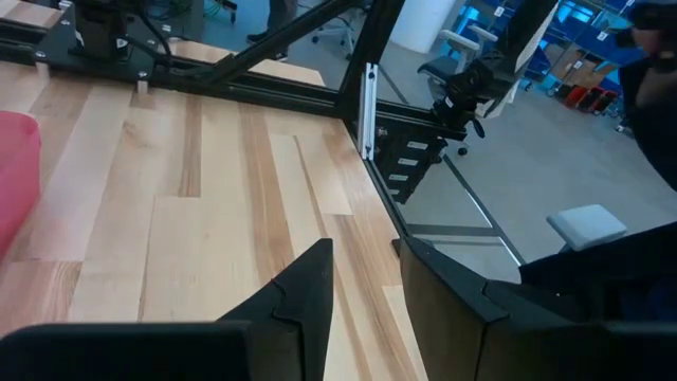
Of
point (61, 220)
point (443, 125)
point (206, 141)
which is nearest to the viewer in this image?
point (61, 220)

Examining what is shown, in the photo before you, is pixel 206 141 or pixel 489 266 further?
pixel 489 266

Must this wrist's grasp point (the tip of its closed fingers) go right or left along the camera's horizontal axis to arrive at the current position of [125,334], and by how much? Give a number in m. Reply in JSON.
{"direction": "left", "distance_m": 0.032}

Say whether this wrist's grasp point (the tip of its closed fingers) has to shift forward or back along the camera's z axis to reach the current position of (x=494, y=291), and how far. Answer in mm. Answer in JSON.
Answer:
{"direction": "back", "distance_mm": 40}

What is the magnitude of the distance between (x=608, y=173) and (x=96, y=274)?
15.295 feet

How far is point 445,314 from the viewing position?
7.4 cm

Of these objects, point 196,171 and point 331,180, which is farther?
point 331,180

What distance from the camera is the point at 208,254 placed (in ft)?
1.039

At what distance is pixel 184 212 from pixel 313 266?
11.83 inches

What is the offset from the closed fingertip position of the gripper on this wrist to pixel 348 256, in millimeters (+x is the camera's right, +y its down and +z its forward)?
(-2, 50, 266)

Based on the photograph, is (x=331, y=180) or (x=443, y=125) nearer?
(x=331, y=180)

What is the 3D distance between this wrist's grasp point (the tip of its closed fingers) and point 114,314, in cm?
23.8

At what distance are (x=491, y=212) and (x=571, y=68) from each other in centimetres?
385.0

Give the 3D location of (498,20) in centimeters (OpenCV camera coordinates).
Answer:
(186.1, -203.8, 399.7)

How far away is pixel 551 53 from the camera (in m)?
4.784

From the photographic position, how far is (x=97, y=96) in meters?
0.426

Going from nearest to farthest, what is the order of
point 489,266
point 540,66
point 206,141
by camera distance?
point 206,141, point 489,266, point 540,66

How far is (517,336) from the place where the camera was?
5.0 cm

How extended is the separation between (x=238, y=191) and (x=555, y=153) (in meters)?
3.989

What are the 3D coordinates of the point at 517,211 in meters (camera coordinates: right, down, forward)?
(1.235, 0.121, 2.378)

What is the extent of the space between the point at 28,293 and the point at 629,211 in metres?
4.046

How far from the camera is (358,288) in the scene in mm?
349

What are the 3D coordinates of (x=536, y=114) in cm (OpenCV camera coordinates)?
(255.6, -102.9, 443.2)

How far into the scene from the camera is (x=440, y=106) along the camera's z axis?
70.5 cm

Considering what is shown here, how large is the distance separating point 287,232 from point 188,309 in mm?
127

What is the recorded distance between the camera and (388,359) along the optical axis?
302 mm

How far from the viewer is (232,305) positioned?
28.9cm
